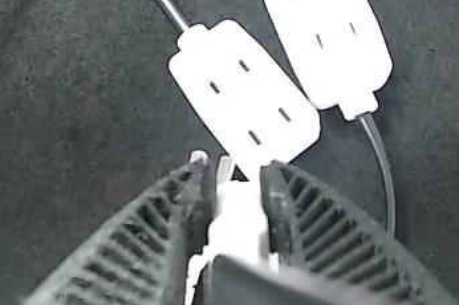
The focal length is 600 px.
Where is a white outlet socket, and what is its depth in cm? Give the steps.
Position in the image: (243, 101)
Edges: (203, 123), (277, 65)
Apparent size = √((277 - 203)² + (123 - 65)²) = 94 px
Physical size ≈ 3.0 cm
Distance from the camera = focal length × physical size / apparent size = 600 × 3.0 / 94 = 19.1 cm
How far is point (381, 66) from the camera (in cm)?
19.3
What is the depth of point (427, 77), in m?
0.208
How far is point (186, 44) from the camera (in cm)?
20.3
